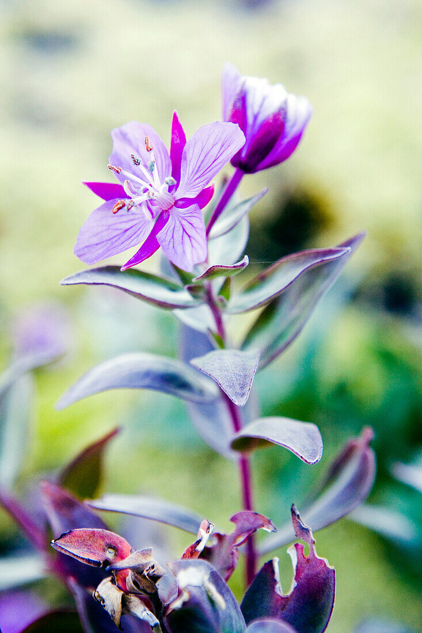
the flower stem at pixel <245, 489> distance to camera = 197 millimetres.
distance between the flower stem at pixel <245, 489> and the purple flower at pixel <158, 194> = 84 millimetres.
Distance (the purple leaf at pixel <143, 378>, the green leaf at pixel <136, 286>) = 24 millimetres.
